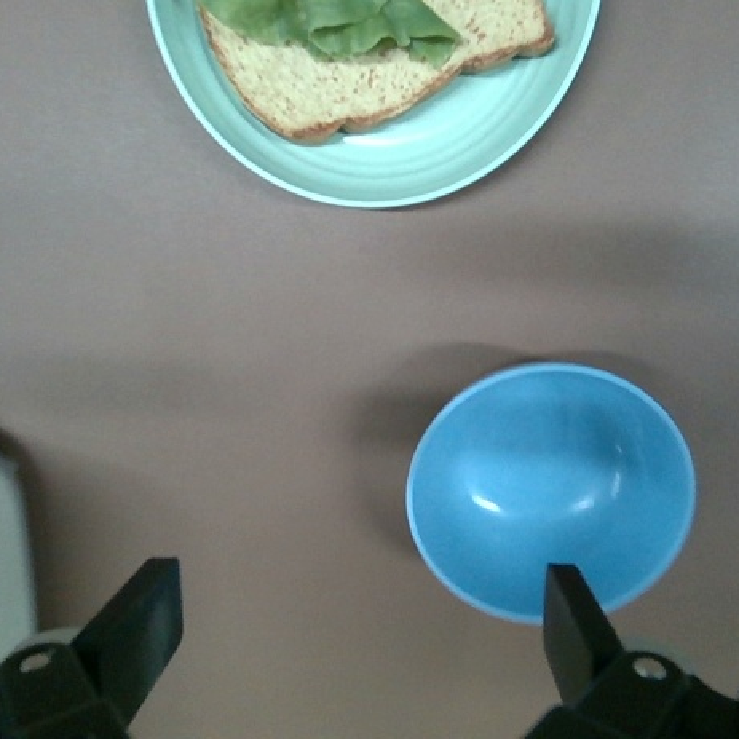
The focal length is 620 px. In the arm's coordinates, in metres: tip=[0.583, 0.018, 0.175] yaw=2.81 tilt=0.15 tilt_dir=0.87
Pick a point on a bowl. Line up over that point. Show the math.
Bowl: at (551, 463)
Spot straight below the gripper: (401, 401)
Error right in the image ≈ 0.083 m
Error up in the image ≈ -0.034 m
Image right, in the arm's axes = (cos(yaw), sin(yaw)) = (cos(2.81), sin(2.81)) = (-0.946, 0.326)
Image up, in the arm's axes = (-sin(yaw), cos(yaw)) = (-0.326, -0.946)
Move = error right × image right + error up × image up = 0.083 × (-0.946, 0.326) + (-0.034) × (-0.326, -0.946) = (-0.067, 0.059) m
Goal = tip + move = (0.583, 0.018) + (-0.067, 0.059) = (0.516, 0.077) m
Distance to move = √((-0.067)² + 0.059²) = 0.089 m
Lined up before moving (within 0.02 m)? 0.089 ≥ 0.02, so no
